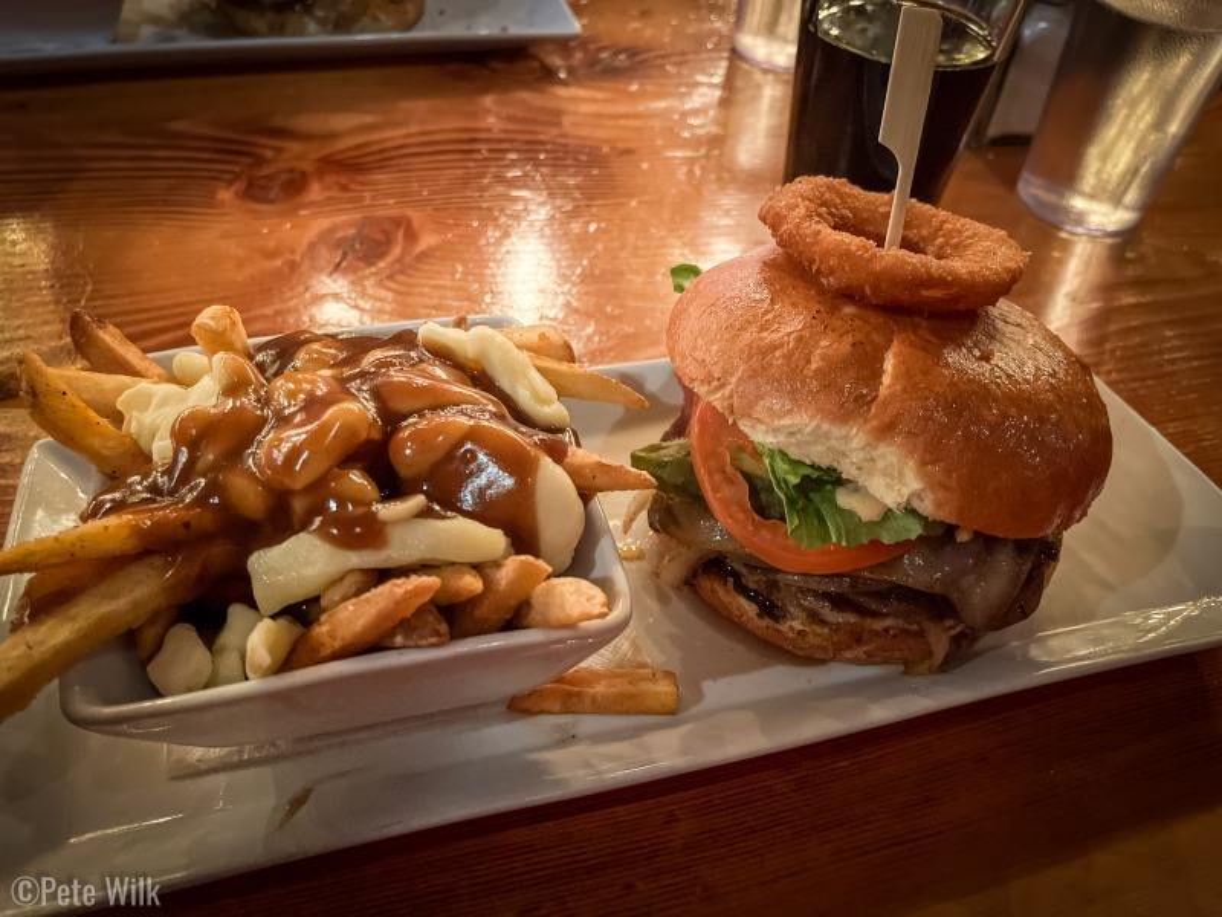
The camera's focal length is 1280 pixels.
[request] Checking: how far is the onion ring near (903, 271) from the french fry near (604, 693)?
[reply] 0.125 metres
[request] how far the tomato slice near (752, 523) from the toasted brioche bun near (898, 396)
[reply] 0.053 metres
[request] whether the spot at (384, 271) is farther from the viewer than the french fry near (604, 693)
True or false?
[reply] true
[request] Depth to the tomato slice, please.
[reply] 0.335 metres
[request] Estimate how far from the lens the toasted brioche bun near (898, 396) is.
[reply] 0.307 metres
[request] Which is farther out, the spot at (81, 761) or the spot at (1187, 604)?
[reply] the spot at (1187, 604)
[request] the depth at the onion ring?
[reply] 0.312 metres
